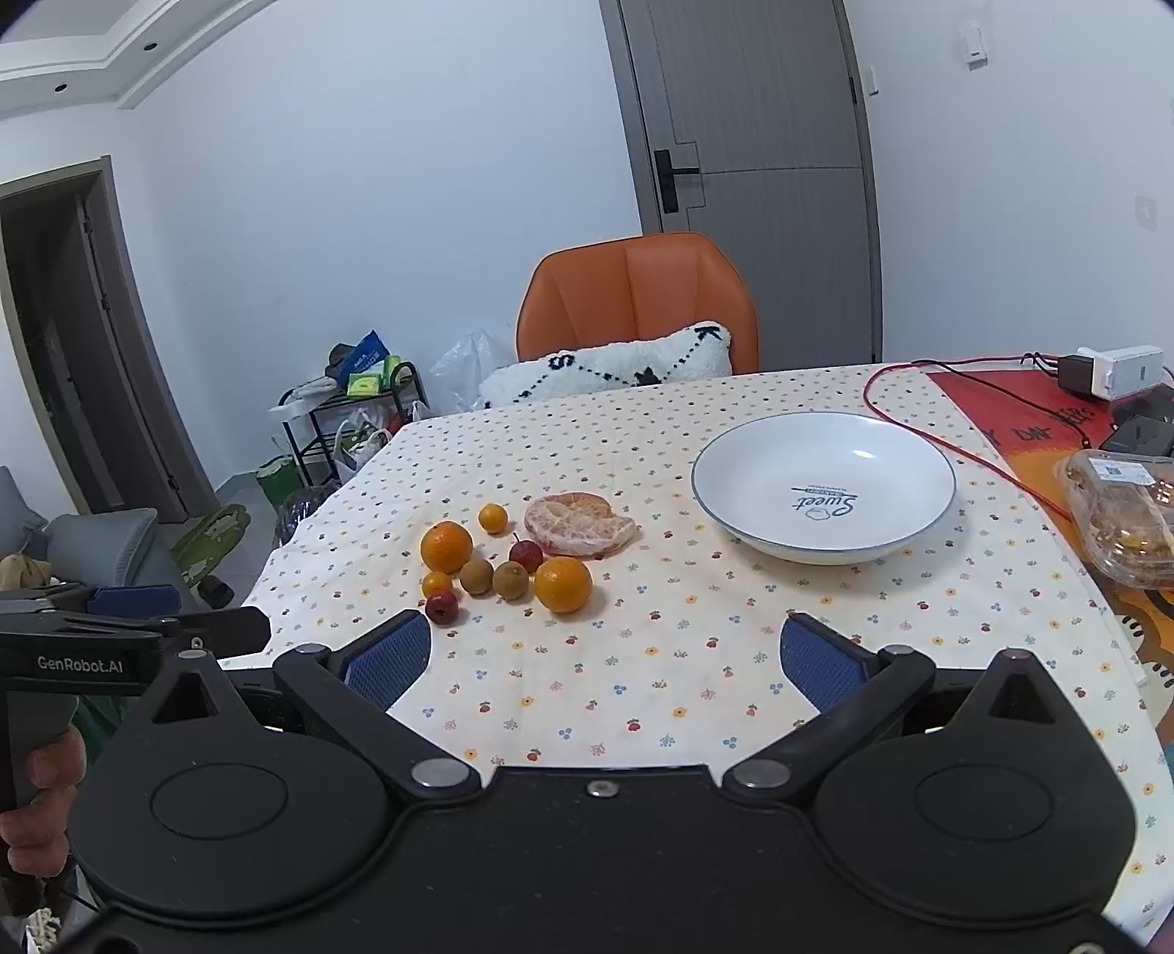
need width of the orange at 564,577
3.8 cm
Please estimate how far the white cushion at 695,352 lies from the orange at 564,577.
73.6 cm
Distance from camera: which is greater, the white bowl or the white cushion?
The white cushion
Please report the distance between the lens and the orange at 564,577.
35.3 cm
